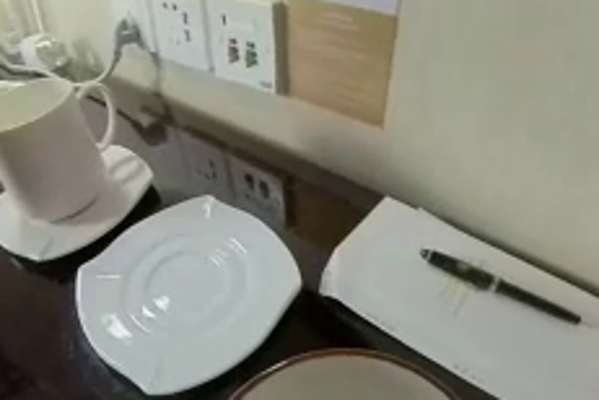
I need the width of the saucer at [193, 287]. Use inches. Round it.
Somewhere near 6 inches.
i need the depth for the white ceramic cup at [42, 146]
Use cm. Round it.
Depth: 24 centimeters.
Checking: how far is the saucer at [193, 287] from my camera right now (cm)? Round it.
I'd say 25 centimeters.
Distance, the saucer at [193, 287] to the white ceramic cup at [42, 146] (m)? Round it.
About 0.15 meters, straight-line.
